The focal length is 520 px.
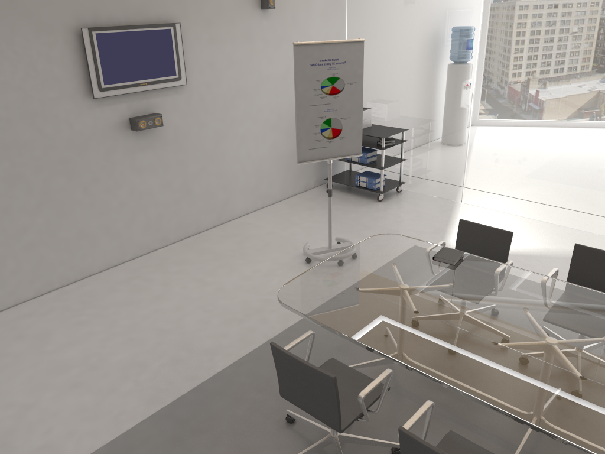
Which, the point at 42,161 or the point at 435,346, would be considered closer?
the point at 435,346

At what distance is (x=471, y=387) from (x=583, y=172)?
407 centimetres

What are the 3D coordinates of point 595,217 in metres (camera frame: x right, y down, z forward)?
(3.16, -0.10, 5.66)

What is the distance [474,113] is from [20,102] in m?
4.75

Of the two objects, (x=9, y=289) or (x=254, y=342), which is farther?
(x=9, y=289)

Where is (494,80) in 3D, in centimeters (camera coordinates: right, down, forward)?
(217, -166, 593)

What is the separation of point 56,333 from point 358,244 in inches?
99.6

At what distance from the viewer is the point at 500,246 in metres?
3.93

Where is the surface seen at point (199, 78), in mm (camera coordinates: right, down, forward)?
(-1080, -1557, 5491)

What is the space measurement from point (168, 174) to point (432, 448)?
4209 mm

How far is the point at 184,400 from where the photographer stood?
346 cm

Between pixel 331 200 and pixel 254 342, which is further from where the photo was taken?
pixel 331 200

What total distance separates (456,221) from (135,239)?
11.8ft

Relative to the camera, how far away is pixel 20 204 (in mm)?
4456

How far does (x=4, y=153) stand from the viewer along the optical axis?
14.0 feet

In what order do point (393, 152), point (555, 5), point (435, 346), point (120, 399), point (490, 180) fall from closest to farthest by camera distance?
point (435, 346) → point (120, 399) → point (555, 5) → point (490, 180) → point (393, 152)

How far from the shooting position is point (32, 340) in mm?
4134

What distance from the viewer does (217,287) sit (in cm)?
485

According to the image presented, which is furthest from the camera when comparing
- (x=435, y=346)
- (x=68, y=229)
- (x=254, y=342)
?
(x=68, y=229)

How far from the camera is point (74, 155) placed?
4.70 metres

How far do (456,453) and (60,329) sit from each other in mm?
3251

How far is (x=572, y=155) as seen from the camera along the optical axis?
5.62 metres

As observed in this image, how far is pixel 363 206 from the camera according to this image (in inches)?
262
